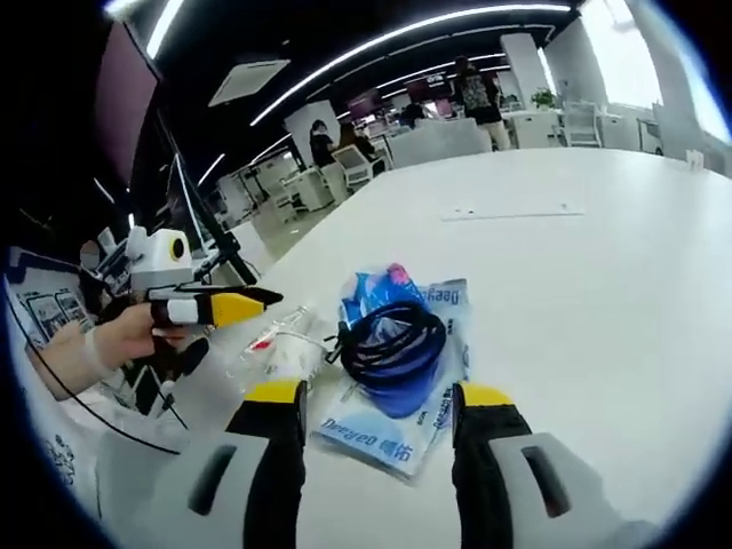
[INFO] depth at the point at (405, 368): 0.207 metres
[INFO] depth at the point at (192, 366): 0.376 metres
[INFO] the point at (339, 286) camera range: 0.414 metres
